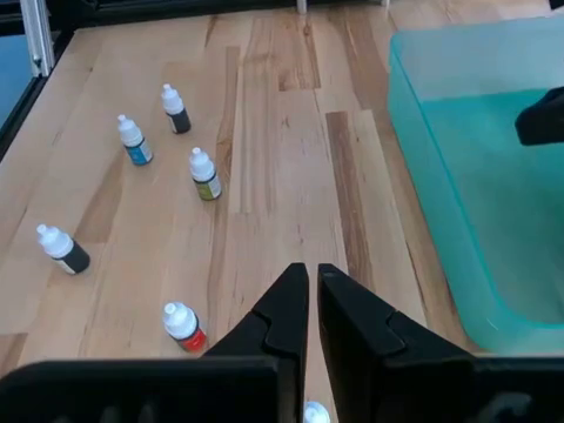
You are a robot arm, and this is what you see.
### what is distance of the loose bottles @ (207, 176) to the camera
~11.5 inches

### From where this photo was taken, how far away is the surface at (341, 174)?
~12.5 inches

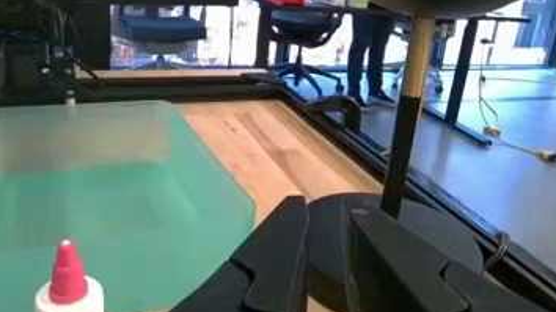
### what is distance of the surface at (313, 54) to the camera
~151.8 inches

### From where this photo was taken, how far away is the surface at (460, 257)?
~15.5 inches

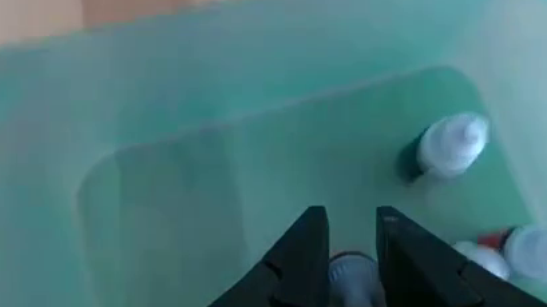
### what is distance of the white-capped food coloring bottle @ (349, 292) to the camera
~3.6 inches

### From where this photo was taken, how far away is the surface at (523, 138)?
~6.9 inches

